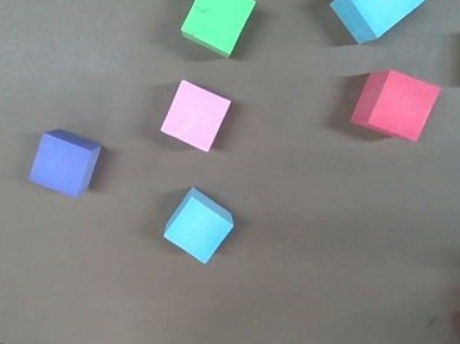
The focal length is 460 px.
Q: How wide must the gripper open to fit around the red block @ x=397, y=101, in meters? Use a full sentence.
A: The physical width of the red block @ x=397, y=101 comes out to 0.077 m.
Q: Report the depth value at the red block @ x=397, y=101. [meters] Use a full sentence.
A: The z-distance from the camera to the red block @ x=397, y=101 is 0.500 m.
